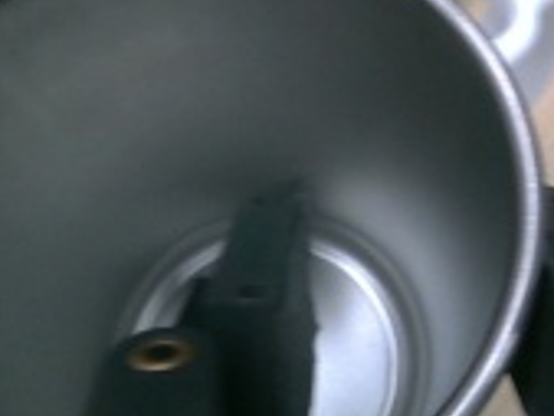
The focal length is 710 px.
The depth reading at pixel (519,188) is 8.1 cm.
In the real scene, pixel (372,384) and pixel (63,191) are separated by 6.6 cm, point to point.
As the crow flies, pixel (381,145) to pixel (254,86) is 2.3 cm.
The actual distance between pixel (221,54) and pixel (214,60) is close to 0.2 cm.
